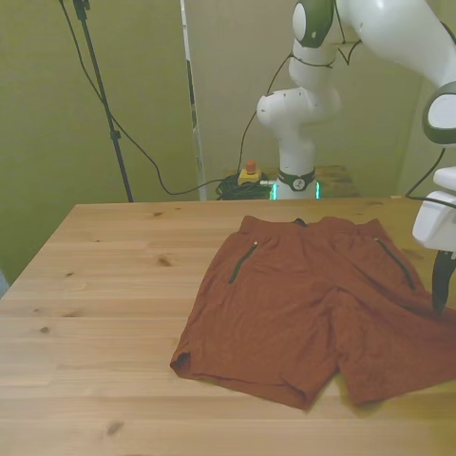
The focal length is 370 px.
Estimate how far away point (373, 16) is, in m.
0.611
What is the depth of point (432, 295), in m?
0.538
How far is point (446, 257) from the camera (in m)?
0.501
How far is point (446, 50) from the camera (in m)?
0.614
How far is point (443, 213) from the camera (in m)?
0.468
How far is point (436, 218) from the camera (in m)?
0.472
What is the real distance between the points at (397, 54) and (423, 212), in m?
0.306
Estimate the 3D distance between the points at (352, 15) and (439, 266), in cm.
45.8
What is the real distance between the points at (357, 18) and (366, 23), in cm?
2.8
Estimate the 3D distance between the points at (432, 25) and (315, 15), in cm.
22.1
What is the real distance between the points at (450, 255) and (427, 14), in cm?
38.5
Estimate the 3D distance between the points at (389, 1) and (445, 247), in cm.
39.9
